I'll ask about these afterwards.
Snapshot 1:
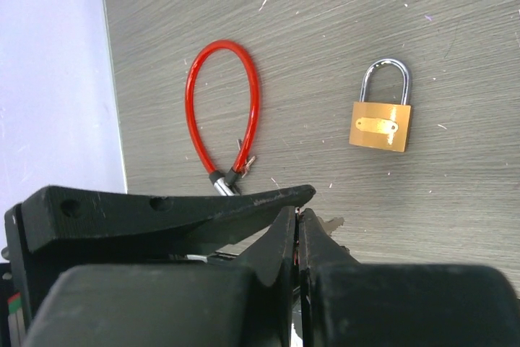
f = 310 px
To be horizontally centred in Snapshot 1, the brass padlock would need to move left.
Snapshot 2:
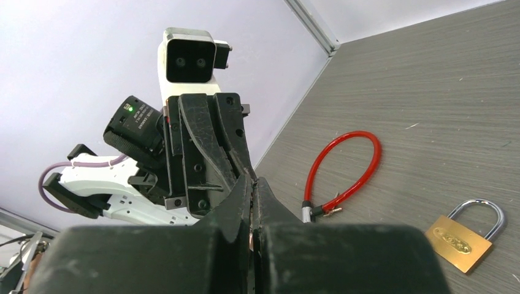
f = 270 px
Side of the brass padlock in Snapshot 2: right.
